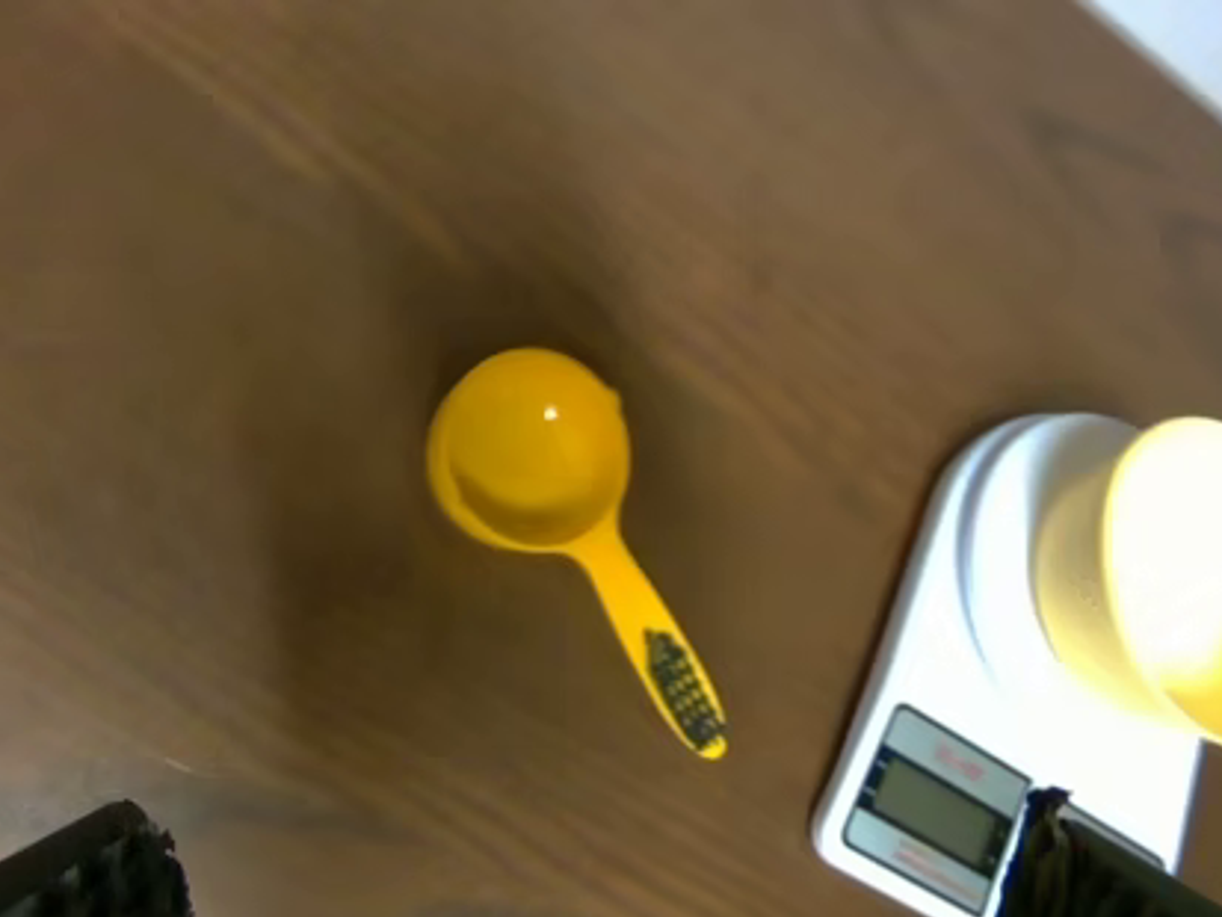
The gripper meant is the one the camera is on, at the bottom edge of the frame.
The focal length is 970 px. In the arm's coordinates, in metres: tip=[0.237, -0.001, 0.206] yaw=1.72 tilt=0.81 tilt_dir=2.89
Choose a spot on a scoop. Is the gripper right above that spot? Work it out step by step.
Scoop: pixel (528, 445)
Going straight down, the gripper lands at: (318, 825)
Gap right in the image ≈ 0.055 m
Gap up in the image ≈ 0.122 m
Image right, in the arm's axes = (cos(yaw), sin(yaw)) = (cos(1.72), sin(1.72)) = (-0.149, 0.989)
Image up, in the arm's axes = (-sin(yaw), cos(yaw)) = (-0.989, -0.149)
Move = gap right · image right + gap up · image up = 0.055 · (-0.149, 0.989) + 0.122 · (-0.989, -0.149) = (-0.129, 0.036) m
Goal = tip + move = (0.237, -0.001) + (-0.129, 0.036) = (0.108, 0.035) m
Distance to move = √((-0.129)² + 0.036²) = 0.134 m
Lined up (within 0.02 m)? 0.134 ≥ 0.02, so no
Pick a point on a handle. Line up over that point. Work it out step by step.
Handle: pixel (655, 640)
Going straight down, the gripper lands at: (318, 825)
Gap right in the image ≈ 0.102 m
Gap up in the image ≈ 0.060 m
Image right, in the arm's axes = (cos(yaw), sin(yaw)) = (cos(1.72), sin(1.72)) = (-0.149, 0.989)
Image up, in the arm's axes = (-sin(yaw), cos(yaw)) = (-0.989, -0.149)
Move = gap right · image right + gap up · image up = 0.102 · (-0.149, 0.989) + 0.060 · (-0.989, -0.149) = (-0.075, 0.092) m
Goal = tip + move = (0.237, -0.001) + (-0.075, 0.092) = (0.162, 0.091) m
Distance to move = √((-0.075)² + 0.092²) = 0.119 m
Lined up already (within 0.02 m)? 0.119 ≥ 0.02, so no
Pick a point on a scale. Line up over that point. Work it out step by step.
Scale: pixel (983, 726)
Going straight down, the gripper lands at: (318, 825)
Gap right in the image ≈ 0.234 m
Gap up in the image ≈ 0.036 m
Image right, in the arm's axes = (cos(yaw), sin(yaw)) = (cos(1.72), sin(1.72)) = (-0.149, 0.989)
Image up, in the arm's axes = (-sin(yaw), cos(yaw)) = (-0.989, -0.149)
Move = gap right · image right + gap up · image up = 0.234 · (-0.149, 0.989) + 0.036 · (-0.989, -0.149) = (-0.070, 0.226) m
Goal = tip + move = (0.237, -0.001) + (-0.070, 0.226) = (0.167, 0.225) m
Distance to move = √((-0.070)² + 0.226²) = 0.237 m
Lined up already (within 0.02 m)? 0.237 ≥ 0.02, so no
